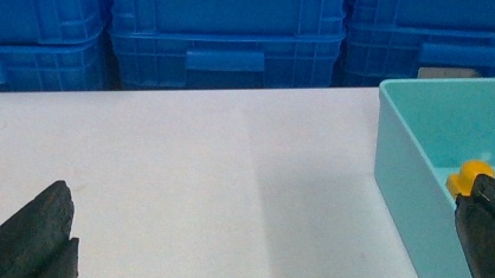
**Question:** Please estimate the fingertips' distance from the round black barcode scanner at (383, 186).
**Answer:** The camera can't see the round black barcode scanner from here.

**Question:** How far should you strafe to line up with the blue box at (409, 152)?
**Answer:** Around 0.128 meters to the right.

